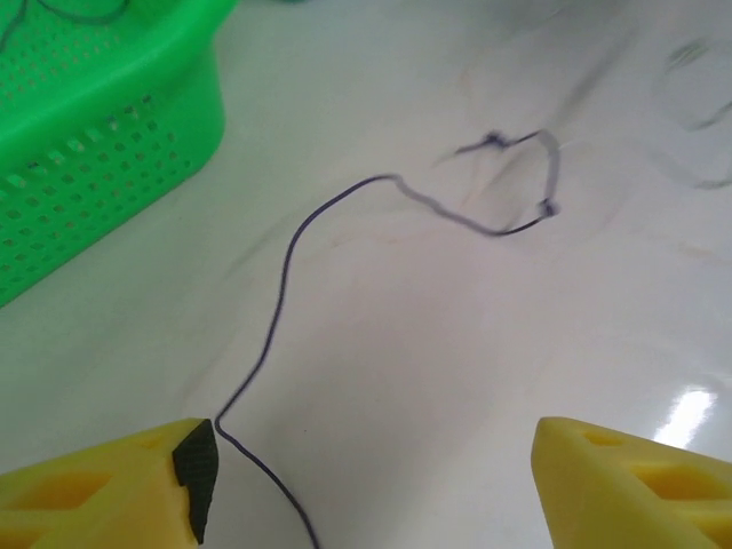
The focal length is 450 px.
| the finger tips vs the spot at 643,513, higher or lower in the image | higher |
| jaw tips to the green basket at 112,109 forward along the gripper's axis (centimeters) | 7 |
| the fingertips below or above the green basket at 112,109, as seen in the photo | below |
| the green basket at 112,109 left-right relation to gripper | left |
